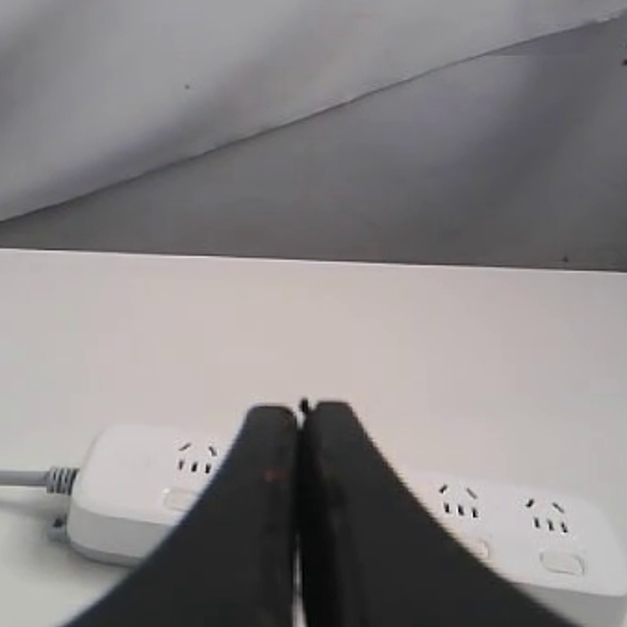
Prompt: what sideways move puts the gripper in line with the power strip at <550, 544>? A rough figure will do.
Response: 114mm right

Prompt: As the gripper's camera sees it, which way, up or down, to aim at the power strip at <550, 544>?
Response: down

Prompt: Please estimate how far the power strip at <550, 544> lies ahead of the gripper tips along its pointing axis. A rough figure will do.
Response: approx. 237mm

